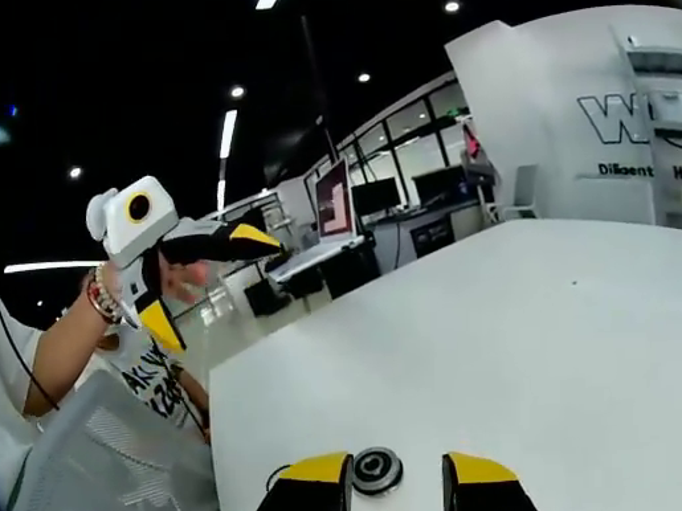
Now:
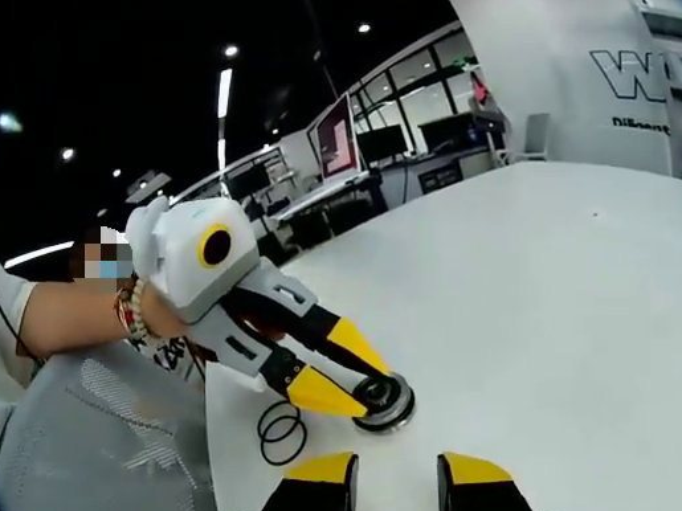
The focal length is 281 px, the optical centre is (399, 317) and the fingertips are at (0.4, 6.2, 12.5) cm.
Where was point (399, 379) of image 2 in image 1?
[390, 453]
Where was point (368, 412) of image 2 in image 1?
[363, 481]
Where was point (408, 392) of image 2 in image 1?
[398, 463]
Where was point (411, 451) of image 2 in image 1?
[401, 510]
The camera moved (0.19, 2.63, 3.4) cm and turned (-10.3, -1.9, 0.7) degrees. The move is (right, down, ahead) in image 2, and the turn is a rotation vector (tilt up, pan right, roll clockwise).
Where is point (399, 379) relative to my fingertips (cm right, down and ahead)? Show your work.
Match in image 1: (390, 453)
Lens distortion: too large to triangulate
Estimated depth ≈ 18.3 cm
Right of the camera = (x − centre x) × depth / focal length = (399 − 399) × 18.3 / 281 = 0.0 cm
Down from the camera = (y − centre y) × depth / focal length = (379 − 317) × 18.3 / 281 = 4.0 cm
From the fingertips = (right, down, depth) − fingertips = (0.0, 4.0, 18.3) − (0.4, 6.2, 12.5) = (-0.4, -2.2, 5.8) cm
Is that point where the fingertips would close? no
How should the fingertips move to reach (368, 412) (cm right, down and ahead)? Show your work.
Match in image 1: (363, 481)
Lens distortion: too large to triangulate
Estimated depth ≈ 16.8 cm
Right of the camera ≈ -1.9 cm
Down from the camera ≈ 5.9 cm
From the fingertips = (right, down, depth) − fingertips = (-1.9, 5.9, 16.8) − (0.4, 6.2, 12.5) = (-2.3, -0.3, 4.3) cm
Is that point where the fingertips would close? no
